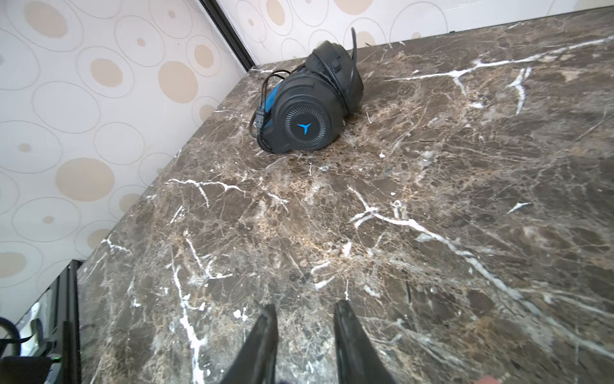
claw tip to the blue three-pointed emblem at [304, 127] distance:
23.5 centimetres
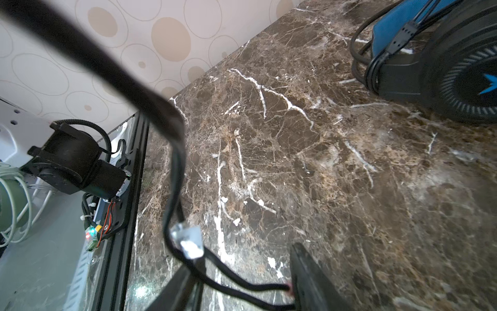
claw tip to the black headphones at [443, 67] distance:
20.8 centimetres
